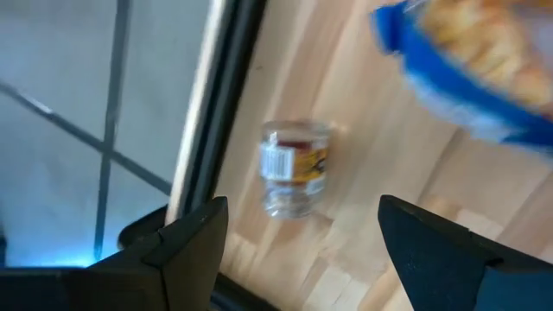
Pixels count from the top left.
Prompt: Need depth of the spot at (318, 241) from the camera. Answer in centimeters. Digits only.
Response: 20.6

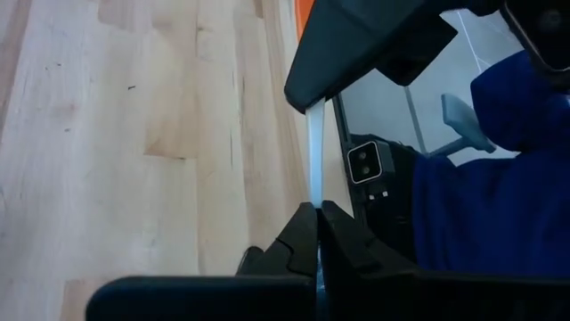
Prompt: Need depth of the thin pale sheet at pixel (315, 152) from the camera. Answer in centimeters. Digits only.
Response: 10.3

